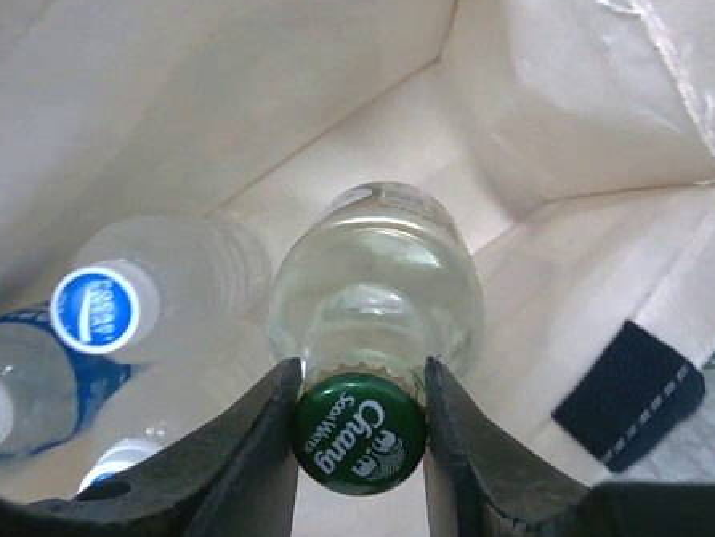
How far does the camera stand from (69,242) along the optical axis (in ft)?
0.98

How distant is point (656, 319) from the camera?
0.18 meters

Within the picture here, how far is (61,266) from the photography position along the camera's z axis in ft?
1.01

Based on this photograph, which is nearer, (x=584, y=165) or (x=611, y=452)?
(x=611, y=452)

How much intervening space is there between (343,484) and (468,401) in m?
0.03

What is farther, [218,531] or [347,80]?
[347,80]

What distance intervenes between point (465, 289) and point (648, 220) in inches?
3.33

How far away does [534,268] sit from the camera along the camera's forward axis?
303 millimetres

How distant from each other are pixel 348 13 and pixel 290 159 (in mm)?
138

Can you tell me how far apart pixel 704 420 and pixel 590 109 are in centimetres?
30.4

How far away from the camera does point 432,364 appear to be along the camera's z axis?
138mm

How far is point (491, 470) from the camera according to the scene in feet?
0.26

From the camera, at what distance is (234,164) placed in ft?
1.25

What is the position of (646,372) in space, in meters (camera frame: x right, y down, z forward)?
(0.082, 0.029, 0.173)

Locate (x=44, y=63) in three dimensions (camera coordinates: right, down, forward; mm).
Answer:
(-95, -62, 196)

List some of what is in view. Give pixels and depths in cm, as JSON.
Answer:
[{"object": "canvas bag", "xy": [100, 60], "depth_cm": 21.4}]

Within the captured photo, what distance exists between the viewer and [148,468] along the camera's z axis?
8.0 cm

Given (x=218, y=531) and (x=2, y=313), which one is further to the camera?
(x=2, y=313)
